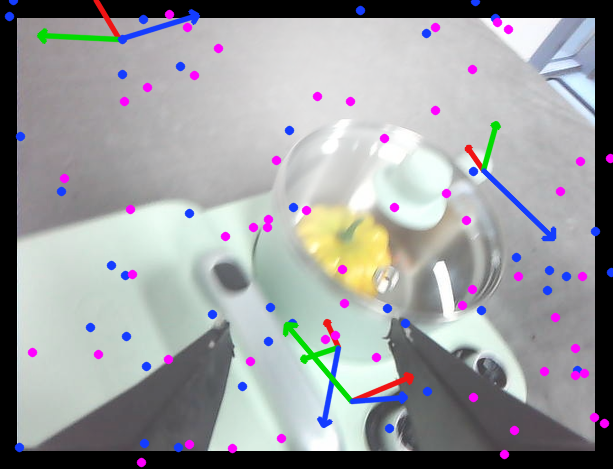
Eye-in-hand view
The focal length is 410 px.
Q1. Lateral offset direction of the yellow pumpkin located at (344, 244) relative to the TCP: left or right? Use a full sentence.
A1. To center on the yellow pumpkin located at (344, 244), the arm must translate right.

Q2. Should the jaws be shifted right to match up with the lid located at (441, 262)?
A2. yes

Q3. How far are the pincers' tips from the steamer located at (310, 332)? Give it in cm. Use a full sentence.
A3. Measured from the fingertips, the steamer located at (310, 332) is 15.7 cm away.

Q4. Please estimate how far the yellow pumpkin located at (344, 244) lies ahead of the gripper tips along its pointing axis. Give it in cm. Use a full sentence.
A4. Looking down the gripper's axis, the fingertips are behind the yellow pumpkin located at (344, 244) by 16.5 cm.

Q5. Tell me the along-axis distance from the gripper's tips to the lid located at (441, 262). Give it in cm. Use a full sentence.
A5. The approach depth from the fingertips to the lid located at (441, 262) is about 18.4 cm.

